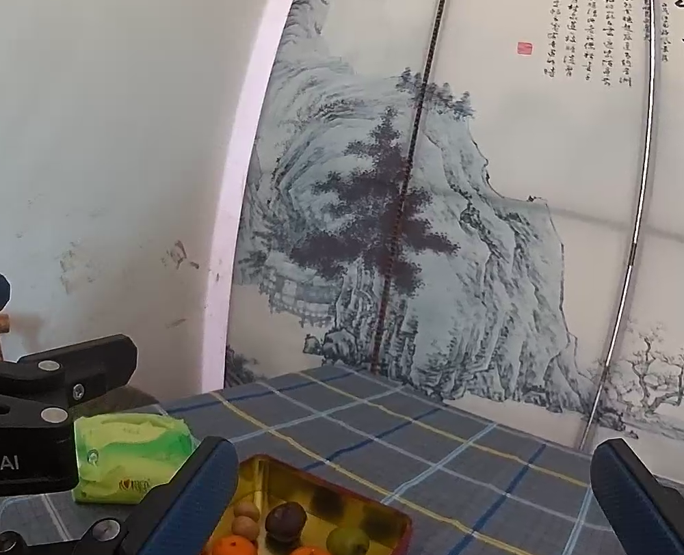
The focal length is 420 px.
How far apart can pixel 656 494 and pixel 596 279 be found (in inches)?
30.09

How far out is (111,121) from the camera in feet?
2.904

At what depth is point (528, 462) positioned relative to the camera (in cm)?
54.6

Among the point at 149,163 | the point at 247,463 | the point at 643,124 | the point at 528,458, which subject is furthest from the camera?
the point at 149,163

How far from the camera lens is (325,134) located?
1019mm

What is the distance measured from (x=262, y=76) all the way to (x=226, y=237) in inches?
19.12

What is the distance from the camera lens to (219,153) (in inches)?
46.10

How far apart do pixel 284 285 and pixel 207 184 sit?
0.390 metres

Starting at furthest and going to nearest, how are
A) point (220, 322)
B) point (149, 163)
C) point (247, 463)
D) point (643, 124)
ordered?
1. point (220, 322)
2. point (149, 163)
3. point (643, 124)
4. point (247, 463)

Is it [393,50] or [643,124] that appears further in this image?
[393,50]

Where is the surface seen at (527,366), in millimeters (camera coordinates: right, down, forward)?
(368, 176, 771)

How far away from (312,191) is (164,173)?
0.414 m

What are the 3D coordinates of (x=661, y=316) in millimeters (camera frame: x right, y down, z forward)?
(594, 63, 621)

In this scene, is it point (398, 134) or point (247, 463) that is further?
point (398, 134)

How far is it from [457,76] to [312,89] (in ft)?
1.274

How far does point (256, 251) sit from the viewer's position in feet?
3.745

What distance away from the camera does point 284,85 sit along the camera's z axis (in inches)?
43.04

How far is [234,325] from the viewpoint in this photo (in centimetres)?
119.5

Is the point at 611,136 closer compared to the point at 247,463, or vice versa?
the point at 247,463

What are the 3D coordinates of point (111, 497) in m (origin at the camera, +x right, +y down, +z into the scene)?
(-0.227, 0.195, 0.314)

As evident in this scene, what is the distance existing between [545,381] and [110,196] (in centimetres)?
109.1

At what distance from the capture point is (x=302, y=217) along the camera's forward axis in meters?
1.055

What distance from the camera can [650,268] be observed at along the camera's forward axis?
641 mm
